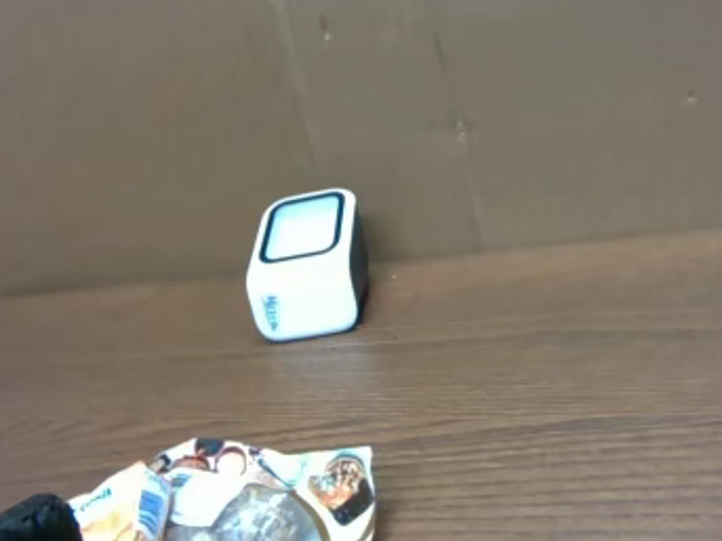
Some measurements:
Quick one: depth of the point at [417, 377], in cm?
47.4 centimeters.
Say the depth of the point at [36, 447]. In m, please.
0.530 meters.
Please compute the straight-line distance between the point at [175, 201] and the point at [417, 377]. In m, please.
0.405 meters.
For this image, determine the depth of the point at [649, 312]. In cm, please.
47.0 centimeters.
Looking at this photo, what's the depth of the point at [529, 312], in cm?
51.6 centimeters.
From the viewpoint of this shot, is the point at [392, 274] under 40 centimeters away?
Nope.
